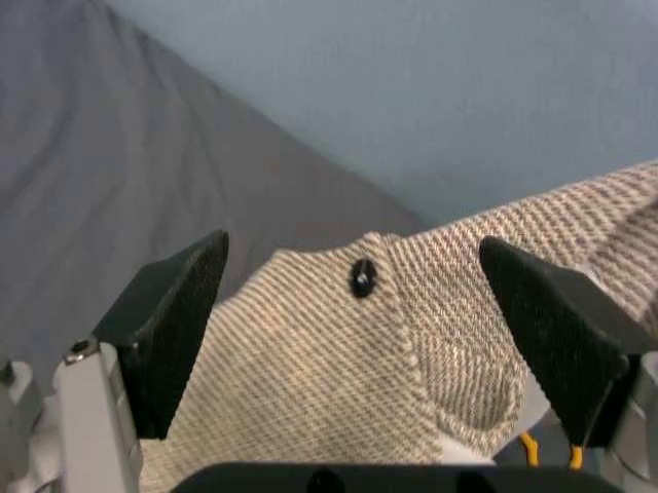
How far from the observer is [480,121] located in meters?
0.467

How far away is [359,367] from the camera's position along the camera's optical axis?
20.4 centimetres

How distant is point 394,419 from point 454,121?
38.3 cm

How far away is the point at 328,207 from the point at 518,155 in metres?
0.282

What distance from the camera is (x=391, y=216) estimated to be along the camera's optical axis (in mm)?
530

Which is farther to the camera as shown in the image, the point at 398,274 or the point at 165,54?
the point at 165,54

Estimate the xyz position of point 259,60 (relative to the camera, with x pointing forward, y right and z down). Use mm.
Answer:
(495, -100, -210)

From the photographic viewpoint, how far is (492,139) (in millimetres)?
477

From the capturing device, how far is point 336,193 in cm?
49.4

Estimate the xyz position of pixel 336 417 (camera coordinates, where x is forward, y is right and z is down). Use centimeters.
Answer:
(20.1, 0.6, 7.6)

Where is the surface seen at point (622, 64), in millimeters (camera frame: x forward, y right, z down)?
(392, 348, -163)

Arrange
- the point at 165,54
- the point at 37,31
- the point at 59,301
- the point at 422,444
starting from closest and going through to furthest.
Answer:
the point at 422,444
the point at 59,301
the point at 37,31
the point at 165,54

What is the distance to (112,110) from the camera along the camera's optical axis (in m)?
0.390

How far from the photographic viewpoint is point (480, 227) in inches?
7.58

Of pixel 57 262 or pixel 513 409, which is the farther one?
pixel 57 262

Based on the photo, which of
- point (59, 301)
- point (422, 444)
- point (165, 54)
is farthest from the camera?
point (165, 54)

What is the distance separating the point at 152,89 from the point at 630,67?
584 mm

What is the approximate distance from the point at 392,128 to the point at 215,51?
0.923ft

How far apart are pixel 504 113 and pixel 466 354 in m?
0.350

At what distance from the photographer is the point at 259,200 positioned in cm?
42.3

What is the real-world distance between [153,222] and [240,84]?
24.6 centimetres

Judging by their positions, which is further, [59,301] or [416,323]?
[59,301]

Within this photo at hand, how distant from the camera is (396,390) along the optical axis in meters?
0.194
